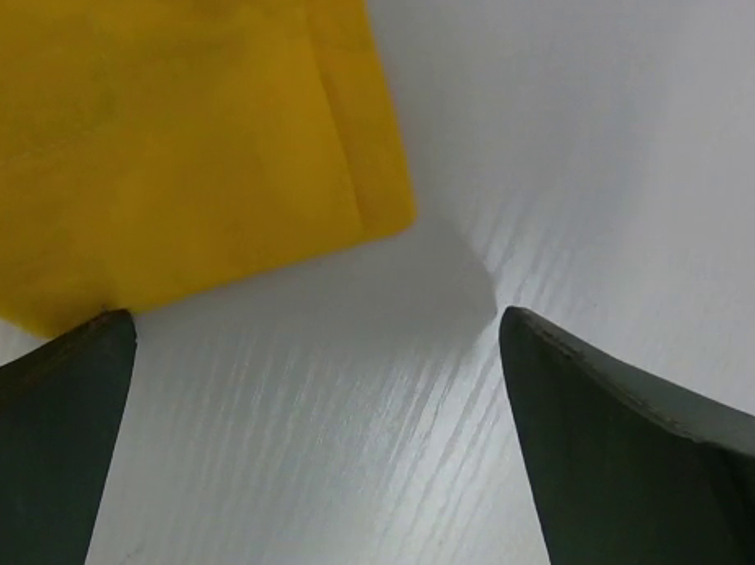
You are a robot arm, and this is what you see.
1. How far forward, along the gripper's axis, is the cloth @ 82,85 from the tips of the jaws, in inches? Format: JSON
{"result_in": 1.2}
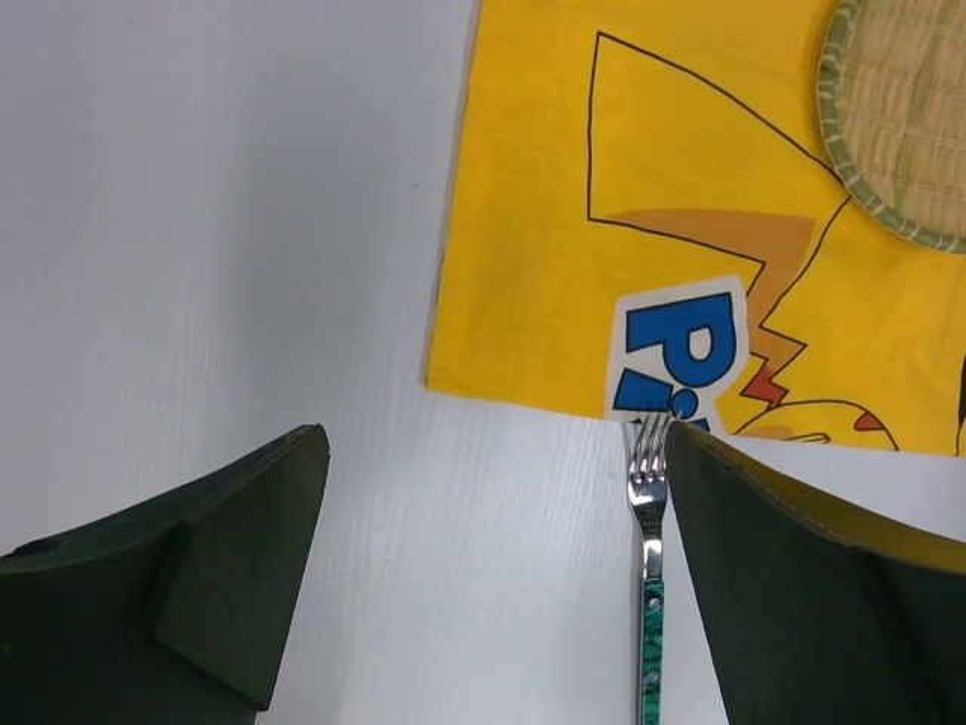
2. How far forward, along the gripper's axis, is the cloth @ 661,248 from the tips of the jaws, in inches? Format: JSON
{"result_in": 6.6}
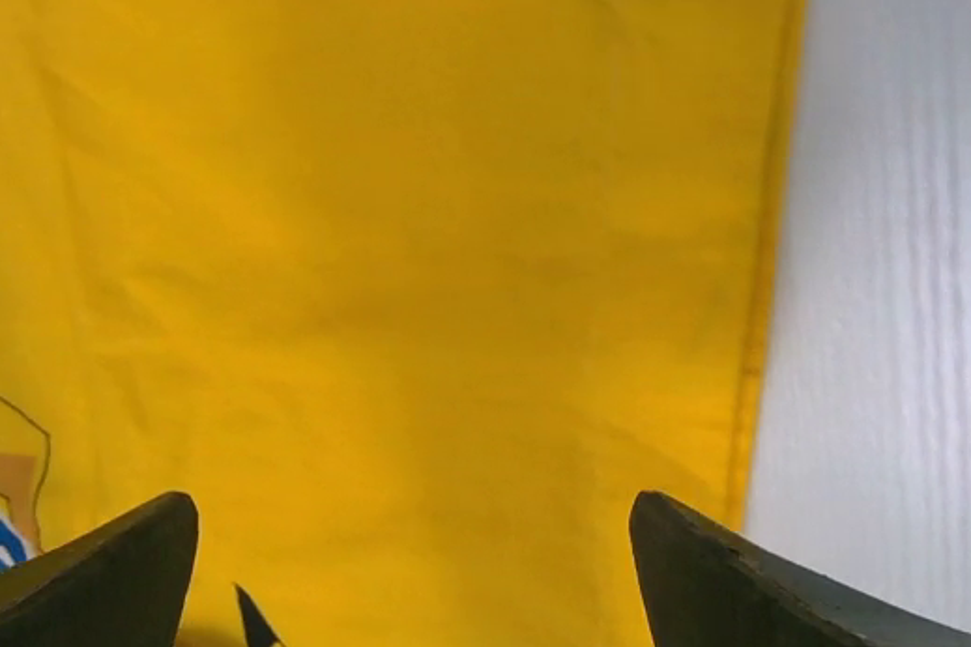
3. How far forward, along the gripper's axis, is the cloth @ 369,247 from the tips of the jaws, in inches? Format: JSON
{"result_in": 4.7}
